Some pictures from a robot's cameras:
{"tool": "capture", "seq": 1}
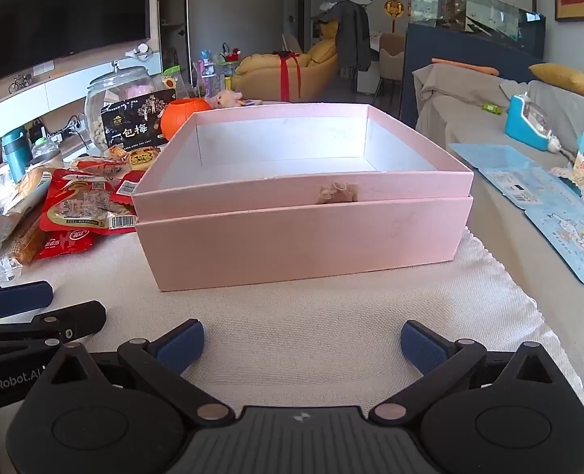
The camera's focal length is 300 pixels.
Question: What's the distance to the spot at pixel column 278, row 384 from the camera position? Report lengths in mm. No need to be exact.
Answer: 124 mm

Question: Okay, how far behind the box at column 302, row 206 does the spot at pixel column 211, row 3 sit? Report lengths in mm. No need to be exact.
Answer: 2443 mm

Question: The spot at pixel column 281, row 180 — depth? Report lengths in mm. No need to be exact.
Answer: 142 mm

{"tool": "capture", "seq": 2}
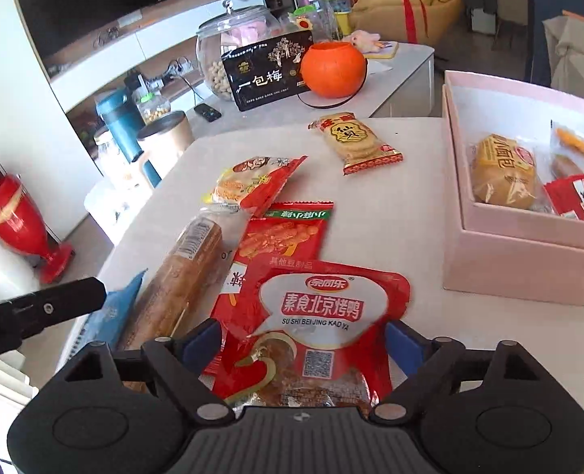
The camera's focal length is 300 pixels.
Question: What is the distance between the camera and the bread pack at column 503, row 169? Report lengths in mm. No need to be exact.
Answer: 164 mm

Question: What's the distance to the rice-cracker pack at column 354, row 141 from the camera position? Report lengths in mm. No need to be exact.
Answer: 243 mm

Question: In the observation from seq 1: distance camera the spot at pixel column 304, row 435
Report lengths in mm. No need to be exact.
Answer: 48 mm

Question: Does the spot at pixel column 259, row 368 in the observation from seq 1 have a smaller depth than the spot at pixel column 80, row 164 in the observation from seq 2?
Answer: yes

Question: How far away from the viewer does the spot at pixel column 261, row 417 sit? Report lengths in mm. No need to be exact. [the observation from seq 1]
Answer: 54 mm

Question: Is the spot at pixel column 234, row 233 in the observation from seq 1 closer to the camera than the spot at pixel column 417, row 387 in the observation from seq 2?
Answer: no

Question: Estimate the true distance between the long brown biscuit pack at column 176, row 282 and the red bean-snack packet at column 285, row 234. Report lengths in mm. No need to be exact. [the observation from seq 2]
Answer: 78 mm

